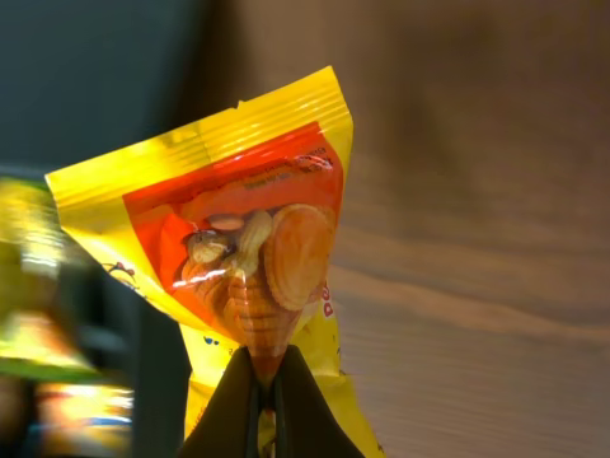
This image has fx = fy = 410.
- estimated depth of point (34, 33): 0.187 m
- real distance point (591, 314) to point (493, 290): 0.050 m
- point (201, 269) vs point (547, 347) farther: point (547, 347)
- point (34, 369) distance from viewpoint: 0.216 m
